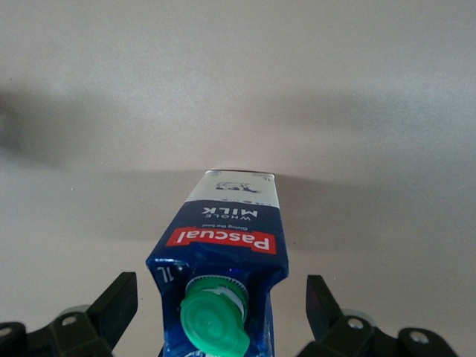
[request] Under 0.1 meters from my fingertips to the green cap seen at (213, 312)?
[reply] yes
